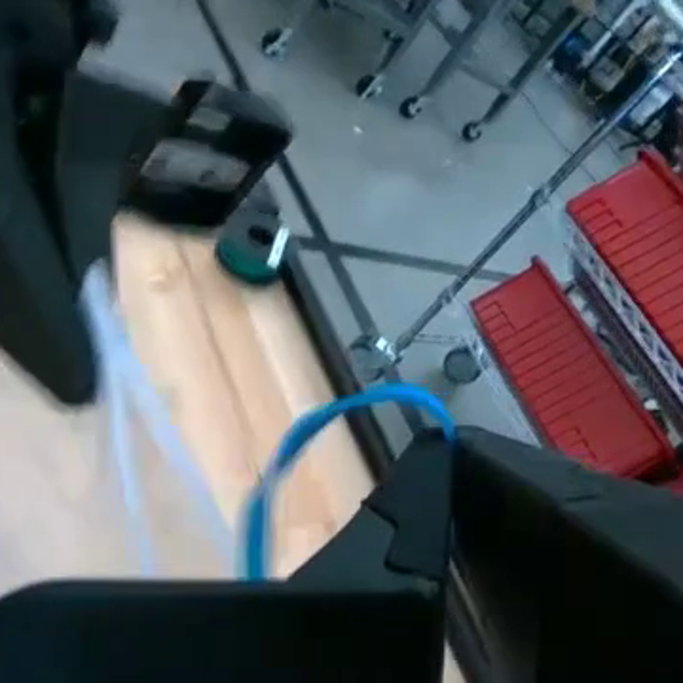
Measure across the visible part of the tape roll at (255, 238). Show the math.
Actual size ≈ 7.0 cm
Opposite edges: (239, 280), (265, 214)
Size in pixels = √((265 − 239)² + (280 − 214)²) = 71 px
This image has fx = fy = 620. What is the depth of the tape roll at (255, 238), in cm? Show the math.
Distance = focal length × actual size ÷ size in pixels = 620 × 7.0 ÷ 71 = 61.1 cm
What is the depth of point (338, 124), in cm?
274.0
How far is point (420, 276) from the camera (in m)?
2.291
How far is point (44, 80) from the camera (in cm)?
15.3
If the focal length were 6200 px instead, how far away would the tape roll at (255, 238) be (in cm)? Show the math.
Distance = focal length × actual size ÷ size in pixels = 6200 × 7.0 ÷ 71 = 611.3 cm
